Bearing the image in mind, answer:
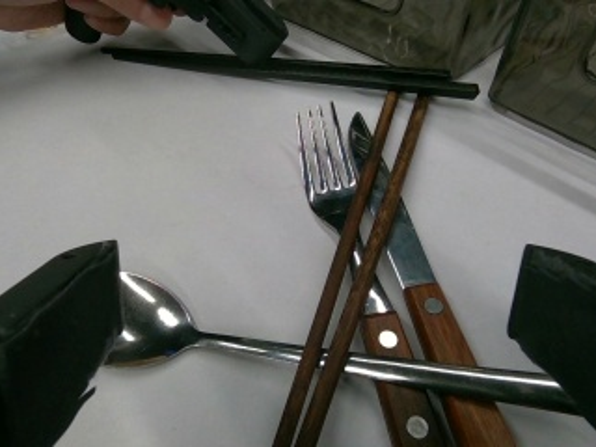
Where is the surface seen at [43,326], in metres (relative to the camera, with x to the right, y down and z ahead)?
(-0.037, 0.015, 0.056)

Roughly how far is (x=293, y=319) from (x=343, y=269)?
0.026 m

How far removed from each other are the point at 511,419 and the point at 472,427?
0.060ft

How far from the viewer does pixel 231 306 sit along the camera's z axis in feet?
0.505

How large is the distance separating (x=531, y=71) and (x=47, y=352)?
0.210 m

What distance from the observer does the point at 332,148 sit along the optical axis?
0.204 meters

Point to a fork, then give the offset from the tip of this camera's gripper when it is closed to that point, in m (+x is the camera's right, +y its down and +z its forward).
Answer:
[330, 177], offset (0.013, -0.028, 0.077)

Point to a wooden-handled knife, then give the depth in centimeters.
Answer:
(401, 252), 15.7 centimeters

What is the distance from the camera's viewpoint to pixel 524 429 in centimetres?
12.2

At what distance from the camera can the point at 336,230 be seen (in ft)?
0.561

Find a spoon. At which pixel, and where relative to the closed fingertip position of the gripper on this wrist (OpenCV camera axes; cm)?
(159,326), offset (-5.2, 3.1, 3.0)

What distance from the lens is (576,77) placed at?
174mm

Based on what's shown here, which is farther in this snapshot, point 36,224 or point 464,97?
point 464,97

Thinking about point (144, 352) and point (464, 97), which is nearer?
point (144, 352)

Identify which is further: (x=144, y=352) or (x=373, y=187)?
(x=373, y=187)

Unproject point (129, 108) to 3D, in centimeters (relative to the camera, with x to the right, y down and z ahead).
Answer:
(-10.4, -7.0, 24.2)

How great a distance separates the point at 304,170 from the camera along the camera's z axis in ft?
0.642

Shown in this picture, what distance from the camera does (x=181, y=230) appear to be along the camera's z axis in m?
0.179

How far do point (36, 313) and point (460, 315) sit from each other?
0.133 metres

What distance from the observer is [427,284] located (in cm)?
14.6
